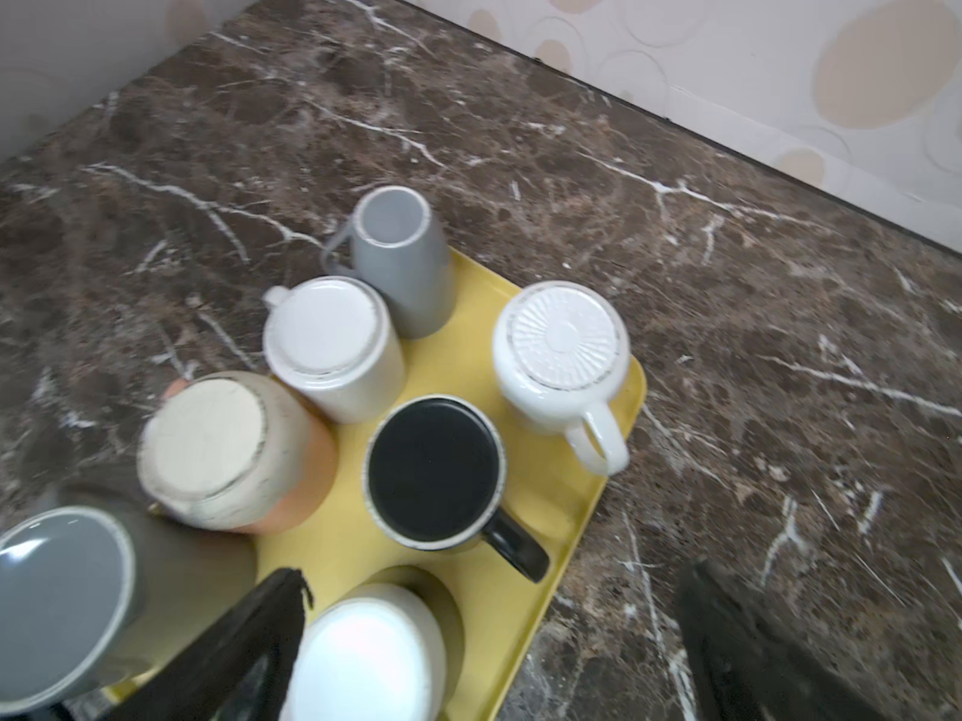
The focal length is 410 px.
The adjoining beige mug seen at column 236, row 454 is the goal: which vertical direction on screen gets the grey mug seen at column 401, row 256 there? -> down
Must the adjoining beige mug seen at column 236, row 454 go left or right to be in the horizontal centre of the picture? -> right
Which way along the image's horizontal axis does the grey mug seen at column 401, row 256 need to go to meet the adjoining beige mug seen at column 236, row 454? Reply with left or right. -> left
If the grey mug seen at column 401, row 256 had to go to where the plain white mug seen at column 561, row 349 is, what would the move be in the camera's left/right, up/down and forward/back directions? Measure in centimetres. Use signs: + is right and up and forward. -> (+10.8, -6.0, -1.7)
